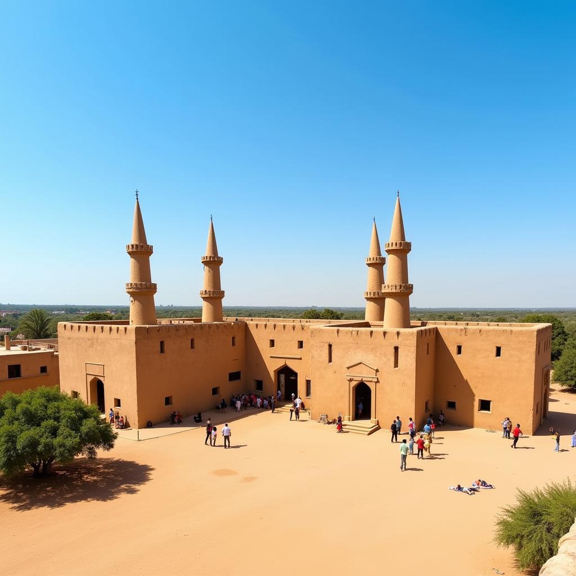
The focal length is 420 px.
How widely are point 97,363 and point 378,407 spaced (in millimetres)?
16315

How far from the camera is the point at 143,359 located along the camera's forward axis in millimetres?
22562

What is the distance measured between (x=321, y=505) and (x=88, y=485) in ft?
28.8

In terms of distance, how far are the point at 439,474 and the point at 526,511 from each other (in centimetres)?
602

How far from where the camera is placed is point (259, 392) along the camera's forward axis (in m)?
29.5

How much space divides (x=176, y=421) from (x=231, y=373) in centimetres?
600

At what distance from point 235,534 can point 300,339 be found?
16546 mm

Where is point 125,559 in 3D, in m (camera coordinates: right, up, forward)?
(-4.22, -7.06, 10.79)

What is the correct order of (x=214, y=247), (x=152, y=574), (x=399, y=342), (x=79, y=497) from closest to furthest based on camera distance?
(x=152, y=574) → (x=79, y=497) → (x=399, y=342) → (x=214, y=247)

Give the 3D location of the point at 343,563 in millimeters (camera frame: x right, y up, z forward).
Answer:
(1425, -7027, 10570)

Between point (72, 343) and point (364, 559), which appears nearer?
point (364, 559)

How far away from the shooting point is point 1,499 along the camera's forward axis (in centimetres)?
1445

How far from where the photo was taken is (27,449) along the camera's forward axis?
1430 centimetres

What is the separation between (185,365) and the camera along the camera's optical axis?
2505 centimetres

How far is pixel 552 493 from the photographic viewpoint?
1069cm

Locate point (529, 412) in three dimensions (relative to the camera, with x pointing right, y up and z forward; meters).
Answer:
(12.34, -6.38, 21.25)

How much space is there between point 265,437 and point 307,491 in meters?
6.64

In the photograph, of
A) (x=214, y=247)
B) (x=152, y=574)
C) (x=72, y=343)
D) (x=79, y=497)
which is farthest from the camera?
(x=214, y=247)

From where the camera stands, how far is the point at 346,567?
34.2 feet

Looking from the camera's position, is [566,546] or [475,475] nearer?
[566,546]

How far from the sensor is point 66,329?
26.2 metres

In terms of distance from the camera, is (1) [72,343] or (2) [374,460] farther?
(1) [72,343]

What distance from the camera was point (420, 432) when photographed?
71.5ft
